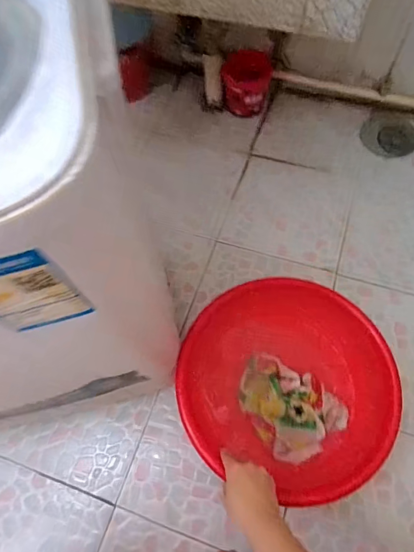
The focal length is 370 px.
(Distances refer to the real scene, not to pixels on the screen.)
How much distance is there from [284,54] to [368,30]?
0.208m

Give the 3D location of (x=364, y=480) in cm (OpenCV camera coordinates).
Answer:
(24.4, 31.6, 56.6)

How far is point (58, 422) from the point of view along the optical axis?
72.7 cm

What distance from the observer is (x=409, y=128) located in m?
0.999

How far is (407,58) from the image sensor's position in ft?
3.015

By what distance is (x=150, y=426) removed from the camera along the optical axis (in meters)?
0.722

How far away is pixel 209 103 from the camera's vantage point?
41.55 inches

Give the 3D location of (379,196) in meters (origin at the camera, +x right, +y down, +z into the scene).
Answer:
(0.440, -0.202, 0.930)

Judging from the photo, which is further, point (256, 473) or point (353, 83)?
point (353, 83)

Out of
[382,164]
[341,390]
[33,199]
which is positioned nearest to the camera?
[33,199]

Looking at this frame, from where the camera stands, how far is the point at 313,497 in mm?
574

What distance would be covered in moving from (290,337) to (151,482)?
38.3cm

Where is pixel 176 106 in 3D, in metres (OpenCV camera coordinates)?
(-0.089, -0.499, 1.075)

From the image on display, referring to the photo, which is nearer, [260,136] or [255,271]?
[255,271]

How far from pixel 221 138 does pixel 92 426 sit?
78.6cm

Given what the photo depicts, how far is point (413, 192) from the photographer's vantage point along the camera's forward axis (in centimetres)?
93.0

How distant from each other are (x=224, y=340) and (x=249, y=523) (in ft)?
1.052

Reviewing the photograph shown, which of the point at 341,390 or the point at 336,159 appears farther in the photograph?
the point at 336,159

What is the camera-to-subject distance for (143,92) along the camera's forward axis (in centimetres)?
106.1

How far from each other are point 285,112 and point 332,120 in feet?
0.434

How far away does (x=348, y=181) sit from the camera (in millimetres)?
944

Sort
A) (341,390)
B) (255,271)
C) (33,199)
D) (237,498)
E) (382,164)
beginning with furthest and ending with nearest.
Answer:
1. (382,164)
2. (255,271)
3. (341,390)
4. (237,498)
5. (33,199)

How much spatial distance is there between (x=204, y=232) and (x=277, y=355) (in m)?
0.346
